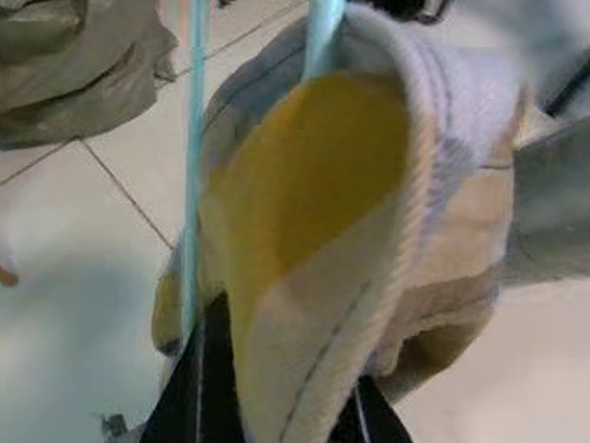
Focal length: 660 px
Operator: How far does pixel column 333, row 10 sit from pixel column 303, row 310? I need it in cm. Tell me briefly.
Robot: Roughly 3.5 cm in a straight line.
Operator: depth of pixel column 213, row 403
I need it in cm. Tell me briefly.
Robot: About 7.0 cm.
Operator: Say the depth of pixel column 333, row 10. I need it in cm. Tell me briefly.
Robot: 7.6 cm, roughly.
